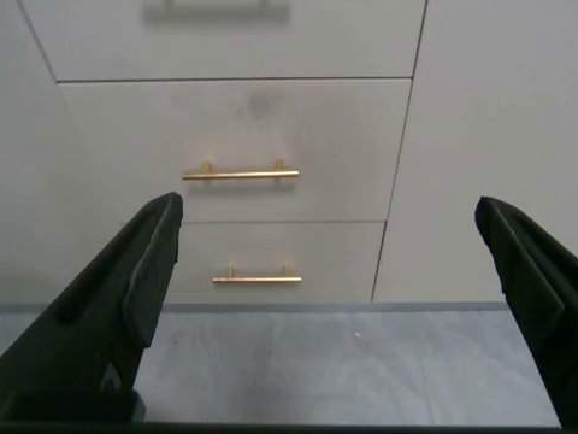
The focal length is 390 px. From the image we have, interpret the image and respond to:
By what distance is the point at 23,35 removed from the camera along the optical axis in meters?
0.426

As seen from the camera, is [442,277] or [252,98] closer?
[252,98]

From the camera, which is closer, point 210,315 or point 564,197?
point 564,197

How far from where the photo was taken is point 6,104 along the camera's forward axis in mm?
484

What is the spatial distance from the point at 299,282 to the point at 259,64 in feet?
1.357

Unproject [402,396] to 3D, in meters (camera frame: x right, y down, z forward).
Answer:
(0.211, 0.332, 0.726)

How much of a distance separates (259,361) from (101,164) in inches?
18.21

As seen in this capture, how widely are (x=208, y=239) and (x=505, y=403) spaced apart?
0.618 meters

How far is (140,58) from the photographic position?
1.444 ft

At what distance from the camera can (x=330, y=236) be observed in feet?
2.101

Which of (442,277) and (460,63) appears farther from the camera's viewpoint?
(442,277)

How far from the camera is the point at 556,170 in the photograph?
541mm

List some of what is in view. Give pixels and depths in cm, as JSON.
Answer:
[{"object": "drawers", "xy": [279, 133], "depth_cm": 50.3}]

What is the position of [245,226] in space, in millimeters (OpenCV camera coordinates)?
(-68, 15, 623)

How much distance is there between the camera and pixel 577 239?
64.0 centimetres

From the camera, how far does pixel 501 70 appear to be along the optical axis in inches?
17.43

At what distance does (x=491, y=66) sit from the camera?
440 millimetres

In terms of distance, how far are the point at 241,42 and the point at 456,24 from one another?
229mm
